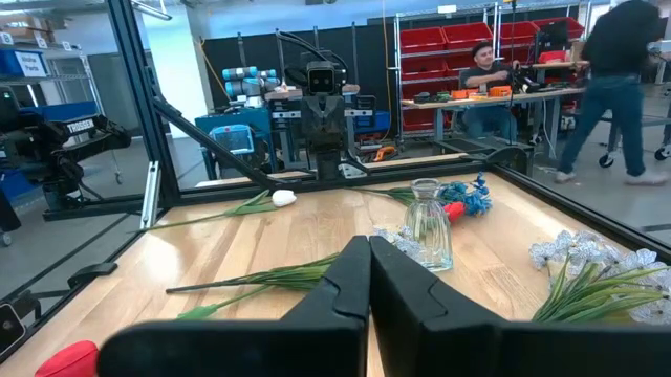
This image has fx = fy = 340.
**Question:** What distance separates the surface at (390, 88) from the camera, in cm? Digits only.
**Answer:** 450.6

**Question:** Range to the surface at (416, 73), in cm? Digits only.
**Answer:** 432.7

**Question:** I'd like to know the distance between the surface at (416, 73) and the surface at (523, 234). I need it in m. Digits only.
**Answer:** 4.198

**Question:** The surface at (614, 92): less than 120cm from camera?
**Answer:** nope

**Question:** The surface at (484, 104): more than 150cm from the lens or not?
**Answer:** yep

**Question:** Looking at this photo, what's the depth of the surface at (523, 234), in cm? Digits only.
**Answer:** 49.6

